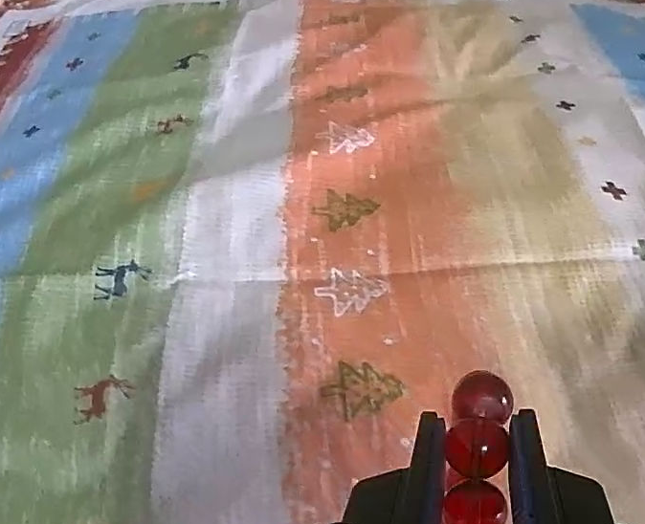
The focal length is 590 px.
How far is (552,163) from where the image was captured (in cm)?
40.6

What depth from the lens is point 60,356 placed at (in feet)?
1.02

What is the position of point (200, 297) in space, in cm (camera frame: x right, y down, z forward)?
(-7.1, 2.0, 33.7)

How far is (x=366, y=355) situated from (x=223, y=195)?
15.4 centimetres

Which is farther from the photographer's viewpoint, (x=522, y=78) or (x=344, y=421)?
(x=522, y=78)

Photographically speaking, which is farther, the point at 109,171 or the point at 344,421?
the point at 109,171

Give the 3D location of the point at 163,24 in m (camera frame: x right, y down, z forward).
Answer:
(-0.181, -0.248, 0.577)

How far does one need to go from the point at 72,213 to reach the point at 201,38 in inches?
9.61

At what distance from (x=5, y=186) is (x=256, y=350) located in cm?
26.5

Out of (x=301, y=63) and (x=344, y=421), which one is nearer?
(x=344, y=421)

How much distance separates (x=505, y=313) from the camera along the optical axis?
12.62 inches

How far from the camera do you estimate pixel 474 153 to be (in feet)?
1.37

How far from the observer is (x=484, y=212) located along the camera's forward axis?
37.3 centimetres

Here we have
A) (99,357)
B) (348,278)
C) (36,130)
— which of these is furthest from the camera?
(36,130)

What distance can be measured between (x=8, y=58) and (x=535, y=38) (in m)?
0.57

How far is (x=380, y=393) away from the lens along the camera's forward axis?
292 mm

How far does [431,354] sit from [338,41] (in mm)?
342

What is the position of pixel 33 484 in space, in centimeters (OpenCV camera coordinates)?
(-15.5, 10.7, 26.0)

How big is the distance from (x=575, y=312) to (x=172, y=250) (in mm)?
247

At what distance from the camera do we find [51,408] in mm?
289

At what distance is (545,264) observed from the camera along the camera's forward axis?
341 millimetres

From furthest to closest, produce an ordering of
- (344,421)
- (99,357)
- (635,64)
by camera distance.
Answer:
(635,64)
(99,357)
(344,421)

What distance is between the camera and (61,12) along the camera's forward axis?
2.044 ft
